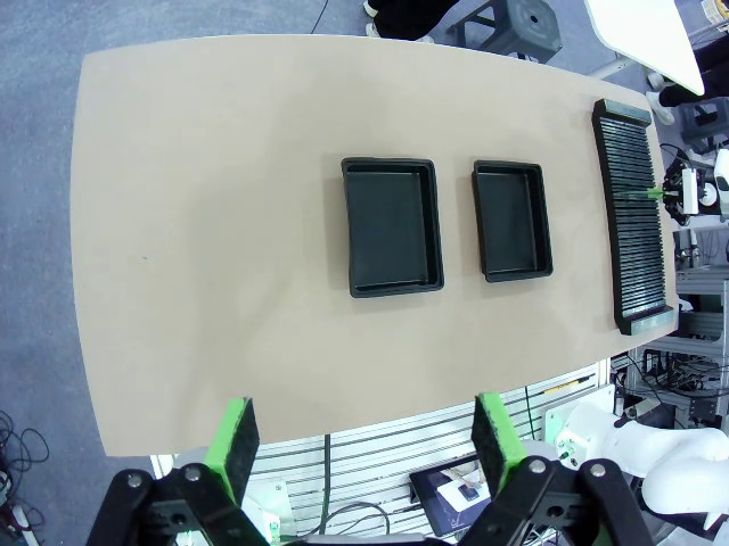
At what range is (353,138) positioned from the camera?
1.875ft

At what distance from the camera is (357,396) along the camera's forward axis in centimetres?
57.7

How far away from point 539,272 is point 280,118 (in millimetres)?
469

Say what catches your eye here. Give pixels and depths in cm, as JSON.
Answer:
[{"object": "rack", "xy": [629, 216], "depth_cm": 71.9}]

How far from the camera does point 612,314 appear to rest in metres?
0.730

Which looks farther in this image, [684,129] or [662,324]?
[684,129]

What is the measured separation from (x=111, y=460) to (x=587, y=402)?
156.4cm

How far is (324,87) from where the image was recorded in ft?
1.827

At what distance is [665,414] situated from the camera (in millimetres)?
2074

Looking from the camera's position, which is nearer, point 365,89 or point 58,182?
point 365,89

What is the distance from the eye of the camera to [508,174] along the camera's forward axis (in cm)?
65.0

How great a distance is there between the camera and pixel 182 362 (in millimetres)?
505

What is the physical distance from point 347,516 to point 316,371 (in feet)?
1.239

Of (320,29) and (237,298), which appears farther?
(320,29)

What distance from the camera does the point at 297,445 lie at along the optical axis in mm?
684

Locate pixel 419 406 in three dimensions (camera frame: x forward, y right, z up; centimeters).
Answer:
(60.6, 8.2, -19.7)

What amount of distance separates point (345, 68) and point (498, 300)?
43.9 centimetres

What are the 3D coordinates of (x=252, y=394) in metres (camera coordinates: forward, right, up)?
(0.533, -0.157, -0.159)
